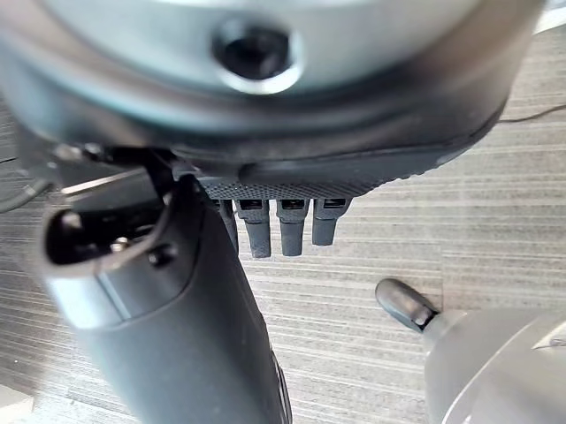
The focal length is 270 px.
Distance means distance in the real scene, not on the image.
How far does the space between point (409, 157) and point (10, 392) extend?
1.372 meters

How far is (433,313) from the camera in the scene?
0.507 m

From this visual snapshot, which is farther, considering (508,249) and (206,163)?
(508,249)

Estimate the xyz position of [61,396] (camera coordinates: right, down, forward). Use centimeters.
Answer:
(-67.4, 53.1, 80.4)

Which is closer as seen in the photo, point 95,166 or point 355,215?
point 95,166

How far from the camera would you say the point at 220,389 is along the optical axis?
6.2cm

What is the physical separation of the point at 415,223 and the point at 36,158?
0.624 meters

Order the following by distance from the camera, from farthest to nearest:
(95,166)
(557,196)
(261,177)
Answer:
1. (557,196)
2. (261,177)
3. (95,166)

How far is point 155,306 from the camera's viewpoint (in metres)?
0.049

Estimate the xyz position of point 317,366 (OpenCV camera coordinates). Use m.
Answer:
(0.080, 0.334, 0.618)

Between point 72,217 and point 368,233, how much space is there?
0.601 meters

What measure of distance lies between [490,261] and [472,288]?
63 millimetres

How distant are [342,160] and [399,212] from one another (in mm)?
579

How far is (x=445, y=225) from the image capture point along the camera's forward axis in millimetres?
561

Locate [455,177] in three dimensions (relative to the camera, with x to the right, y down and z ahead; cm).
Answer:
(36.4, -9.5, 56.5)

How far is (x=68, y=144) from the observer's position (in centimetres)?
4.9

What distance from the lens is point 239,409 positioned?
0.224 feet

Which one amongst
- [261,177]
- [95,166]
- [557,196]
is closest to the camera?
[95,166]

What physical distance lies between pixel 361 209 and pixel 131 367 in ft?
1.976

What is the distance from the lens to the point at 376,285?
1.939ft

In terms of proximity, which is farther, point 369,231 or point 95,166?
point 369,231

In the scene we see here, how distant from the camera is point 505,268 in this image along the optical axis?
1.715 ft

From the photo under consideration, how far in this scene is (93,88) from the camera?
43 millimetres
